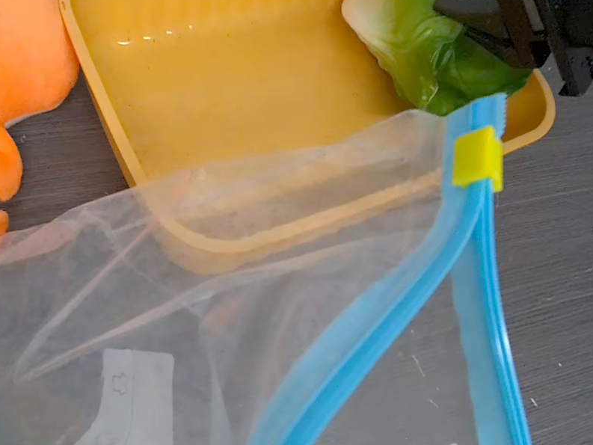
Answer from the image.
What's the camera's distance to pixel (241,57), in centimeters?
roughly 45.8 cm
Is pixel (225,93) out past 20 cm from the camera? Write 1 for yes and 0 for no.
1
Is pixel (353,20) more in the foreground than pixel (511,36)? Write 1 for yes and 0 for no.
0
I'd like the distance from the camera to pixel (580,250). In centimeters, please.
roughly 49.1 cm
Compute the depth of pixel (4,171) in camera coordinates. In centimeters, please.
roughly 31.1 cm
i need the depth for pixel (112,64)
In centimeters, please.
roughly 40.9 cm
